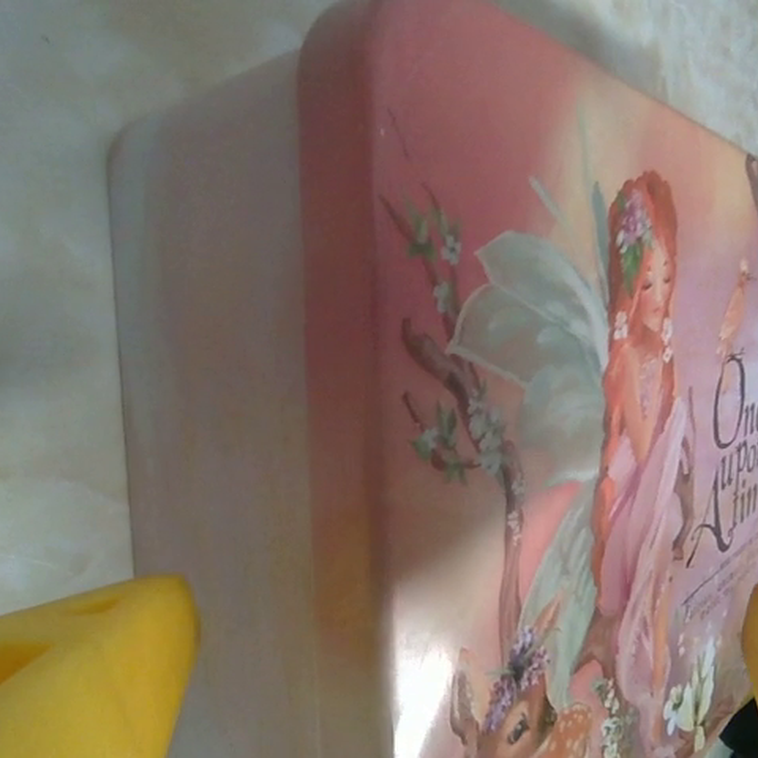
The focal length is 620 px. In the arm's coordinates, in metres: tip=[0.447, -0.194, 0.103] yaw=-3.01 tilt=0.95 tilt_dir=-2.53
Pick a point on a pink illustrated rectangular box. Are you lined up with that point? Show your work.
Pink illustrated rectangular box: pixel (469, 319)
Spot straight below the gripper: (470, 610)
Gap right in the picture ~ -0.004 m
Gap up in the picture ~ 0.044 m
Picture right, in the arm's axes = (cos(yaw), sin(yaw)) = (cos(-3.01), sin(-3.01)) = (-0.991, -0.131)
Picture up, in the arm's axes = (-sin(yaw), cos(yaw)) = (0.131, -0.991)
Move = gap right * picture right + gap up * picture up = -0.004 * (-0.991, -0.131) + 0.044 * (0.131, -0.991) = (0.010, -0.043) m
New position = tip + move = (0.447, -0.194) + (0.010, -0.043) = (0.457, -0.237) m
Length of the move = sqrt(0.010**2 + (-0.043)**2) = 0.044 m
Lined up (within 0.02 m)? 0.044 >= 0.02, so no
